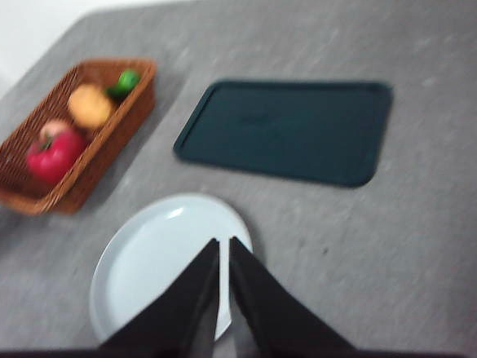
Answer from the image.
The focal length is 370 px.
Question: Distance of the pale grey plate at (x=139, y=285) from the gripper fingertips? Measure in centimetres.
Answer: 31.8cm in a straight line.

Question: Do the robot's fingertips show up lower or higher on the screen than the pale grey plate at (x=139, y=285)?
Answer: In the shot, the robot's fingertips appear higher than the pale grey plate at (x=139, y=285).

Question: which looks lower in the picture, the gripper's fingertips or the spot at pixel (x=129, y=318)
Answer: In the picture, the spot at pixel (x=129, y=318) appears lower than the gripper's fingertips.

